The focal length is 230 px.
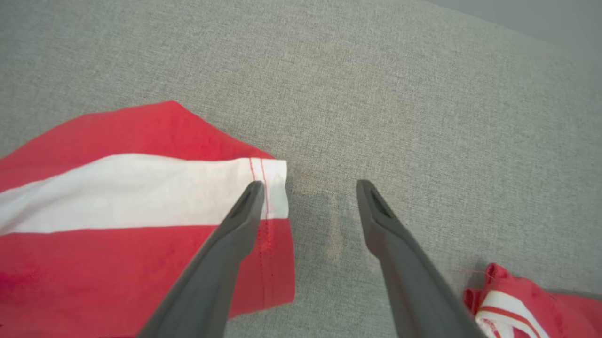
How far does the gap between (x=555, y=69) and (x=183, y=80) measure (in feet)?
1.101

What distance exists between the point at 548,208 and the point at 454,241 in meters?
0.092

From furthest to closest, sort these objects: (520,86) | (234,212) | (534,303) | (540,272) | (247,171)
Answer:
(520,86) > (540,272) > (534,303) > (247,171) > (234,212)

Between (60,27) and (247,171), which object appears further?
(60,27)

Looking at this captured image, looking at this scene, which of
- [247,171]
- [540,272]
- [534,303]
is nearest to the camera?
[247,171]

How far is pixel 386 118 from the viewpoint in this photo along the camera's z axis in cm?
18.0

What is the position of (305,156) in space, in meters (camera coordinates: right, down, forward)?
(0.004, -0.009, 0.169)

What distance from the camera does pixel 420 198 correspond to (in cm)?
17.1

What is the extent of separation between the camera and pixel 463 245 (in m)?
0.168

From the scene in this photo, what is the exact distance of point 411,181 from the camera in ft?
0.566

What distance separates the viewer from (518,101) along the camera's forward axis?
0.196 meters

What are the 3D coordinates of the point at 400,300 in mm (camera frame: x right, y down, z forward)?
(28, 37, 64)

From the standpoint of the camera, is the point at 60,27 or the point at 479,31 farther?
the point at 479,31

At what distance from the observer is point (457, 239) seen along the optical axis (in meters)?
0.168

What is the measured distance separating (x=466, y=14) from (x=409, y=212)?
202 millimetres

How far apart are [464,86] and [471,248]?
13.2 cm

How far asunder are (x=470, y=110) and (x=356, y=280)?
0.538 feet

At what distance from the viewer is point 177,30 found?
182 millimetres

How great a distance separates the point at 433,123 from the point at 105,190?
21.4 cm

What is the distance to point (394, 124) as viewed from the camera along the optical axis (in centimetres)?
18.0

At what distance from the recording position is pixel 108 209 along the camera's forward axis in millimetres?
102

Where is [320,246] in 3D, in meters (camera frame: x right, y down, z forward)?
(0.014, 0.054, 0.160)

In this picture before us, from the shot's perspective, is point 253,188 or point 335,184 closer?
point 253,188
